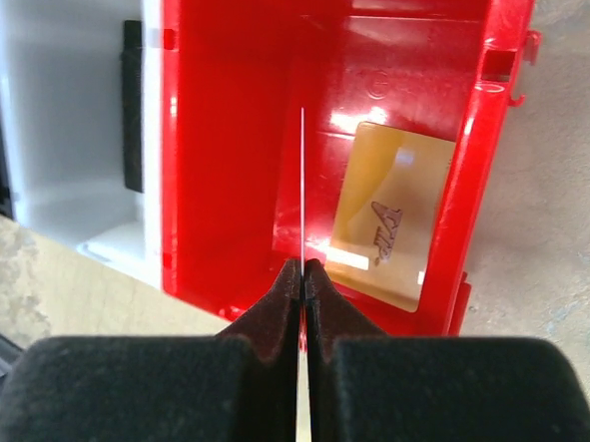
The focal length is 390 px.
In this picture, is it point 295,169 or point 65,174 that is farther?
point 65,174

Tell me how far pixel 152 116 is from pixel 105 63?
116 millimetres

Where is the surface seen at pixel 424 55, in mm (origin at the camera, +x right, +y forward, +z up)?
(57, 169, 72)

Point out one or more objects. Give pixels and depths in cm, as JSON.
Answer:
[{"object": "red bin", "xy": [230, 101], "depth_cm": 16.9}, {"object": "thin card", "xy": [302, 182], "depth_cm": 20.9}, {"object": "gold card", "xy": [389, 221], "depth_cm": 19.3}]

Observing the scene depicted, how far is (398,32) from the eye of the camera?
17.1 centimetres

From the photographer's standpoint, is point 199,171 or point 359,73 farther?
point 359,73

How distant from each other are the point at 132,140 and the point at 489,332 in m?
0.239

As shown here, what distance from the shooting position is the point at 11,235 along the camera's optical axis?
0.411 metres

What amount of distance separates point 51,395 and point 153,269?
5.98 inches

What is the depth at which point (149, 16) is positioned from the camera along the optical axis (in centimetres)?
14.5

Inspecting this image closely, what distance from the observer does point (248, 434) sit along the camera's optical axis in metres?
0.040

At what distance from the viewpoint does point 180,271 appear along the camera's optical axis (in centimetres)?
17.3

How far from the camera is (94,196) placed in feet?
0.848

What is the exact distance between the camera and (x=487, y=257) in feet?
0.589

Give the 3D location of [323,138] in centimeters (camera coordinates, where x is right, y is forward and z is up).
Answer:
(1.5, 20.0, 4.2)

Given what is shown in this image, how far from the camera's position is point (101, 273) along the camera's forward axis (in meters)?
0.343

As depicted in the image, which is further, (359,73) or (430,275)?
(359,73)

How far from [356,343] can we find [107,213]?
0.270 meters
